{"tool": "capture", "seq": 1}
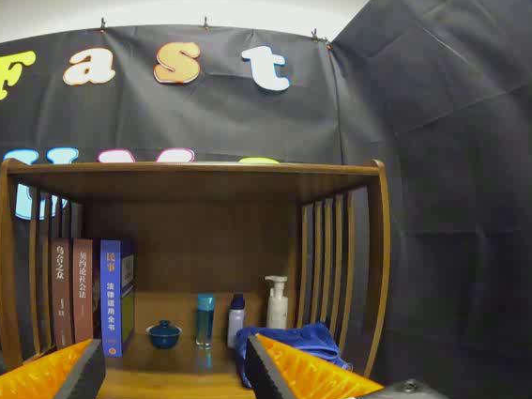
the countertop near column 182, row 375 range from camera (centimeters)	44.2
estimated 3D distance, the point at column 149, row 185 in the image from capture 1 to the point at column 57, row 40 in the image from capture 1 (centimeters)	145.3
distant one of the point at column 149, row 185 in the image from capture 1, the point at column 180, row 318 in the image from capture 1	point at column 180, row 318 in the image from capture 1
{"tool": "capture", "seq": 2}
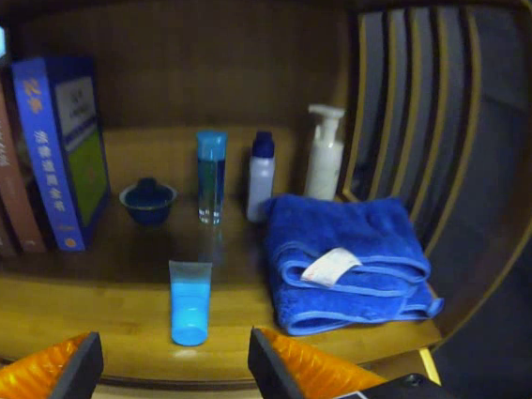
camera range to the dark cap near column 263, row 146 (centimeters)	42.6
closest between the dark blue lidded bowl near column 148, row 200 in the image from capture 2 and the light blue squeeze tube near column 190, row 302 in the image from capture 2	light blue squeeze tube
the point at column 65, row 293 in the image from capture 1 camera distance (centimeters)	44.4
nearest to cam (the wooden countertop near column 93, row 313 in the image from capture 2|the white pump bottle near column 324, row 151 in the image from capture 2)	wooden countertop
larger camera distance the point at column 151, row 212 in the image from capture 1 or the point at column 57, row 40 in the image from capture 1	point at column 57, row 40 in the image from capture 1
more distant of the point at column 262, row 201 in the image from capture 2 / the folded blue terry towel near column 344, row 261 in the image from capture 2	point at column 262, row 201 in the image from capture 2
